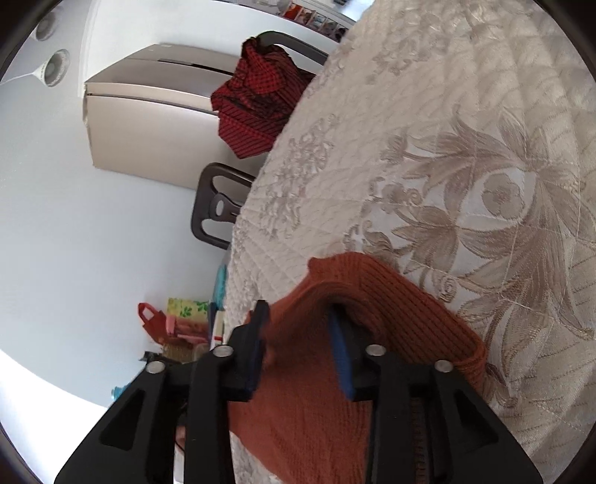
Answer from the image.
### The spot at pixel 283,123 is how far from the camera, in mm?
About 599 millimeters from the camera.

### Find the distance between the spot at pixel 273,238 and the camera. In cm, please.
31.6 centimeters from the camera.

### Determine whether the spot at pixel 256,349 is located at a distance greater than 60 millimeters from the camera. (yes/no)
yes

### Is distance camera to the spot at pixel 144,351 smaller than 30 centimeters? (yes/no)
no

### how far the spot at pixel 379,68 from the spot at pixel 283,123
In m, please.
It comes to 0.503 meters.

